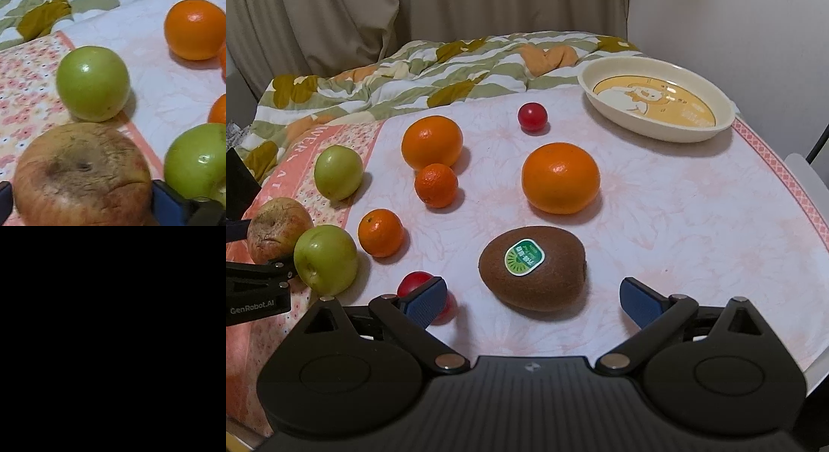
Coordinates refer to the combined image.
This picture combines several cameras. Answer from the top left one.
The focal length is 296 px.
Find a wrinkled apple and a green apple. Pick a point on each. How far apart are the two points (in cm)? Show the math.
Wrinkled apple: pixel (84, 192), depth ≈ 11.8 cm
Green apple: pixel (210, 164), depth ≈ 12.8 cm
Gap across the image ≈ 6.0 cm
Depth gap = 12.8 − 11.8 = 1.0 cm
Total distance = √(gap across the image² + depth gap²) = √(6.0² + 1.0²) = 6.1 cm
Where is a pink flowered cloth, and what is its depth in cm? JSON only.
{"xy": [19, 97], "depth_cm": 26.8}
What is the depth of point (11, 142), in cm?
23.3
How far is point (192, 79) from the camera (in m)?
0.230
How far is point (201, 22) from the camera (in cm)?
21.3
